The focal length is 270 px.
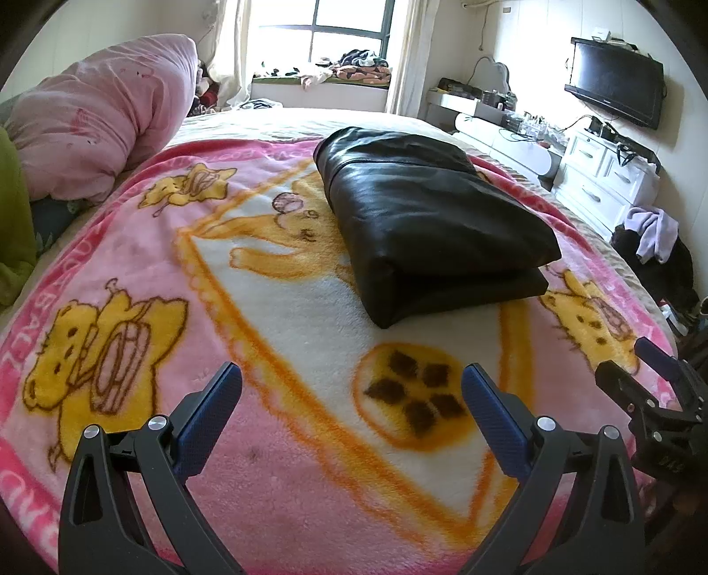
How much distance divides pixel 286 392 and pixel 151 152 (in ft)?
2.709

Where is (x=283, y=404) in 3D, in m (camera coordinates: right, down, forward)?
(-0.044, 0.073, 0.161)

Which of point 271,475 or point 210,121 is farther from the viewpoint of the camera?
point 210,121

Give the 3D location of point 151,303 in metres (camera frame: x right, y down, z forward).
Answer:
(-0.192, 0.012, 0.209)

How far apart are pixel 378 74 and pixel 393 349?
2.992m

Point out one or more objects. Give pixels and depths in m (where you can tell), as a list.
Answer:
- pink cartoon blanket (275, 486): 0.118 m
- pink duvet (102, 119)
- black leather garment (424, 212): 0.209 m

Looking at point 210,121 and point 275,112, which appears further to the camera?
point 275,112

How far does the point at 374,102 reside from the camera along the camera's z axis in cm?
234.5

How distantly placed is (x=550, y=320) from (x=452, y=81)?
10.103 ft

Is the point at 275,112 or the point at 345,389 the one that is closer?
the point at 345,389

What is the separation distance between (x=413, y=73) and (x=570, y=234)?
8.511 feet

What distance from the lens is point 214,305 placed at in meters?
0.220

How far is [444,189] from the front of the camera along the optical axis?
235 millimetres

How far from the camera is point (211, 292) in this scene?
0.232 m

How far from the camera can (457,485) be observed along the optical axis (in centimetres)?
12.5

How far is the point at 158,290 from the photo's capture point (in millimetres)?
223

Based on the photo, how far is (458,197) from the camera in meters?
0.230

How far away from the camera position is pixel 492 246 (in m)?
0.203
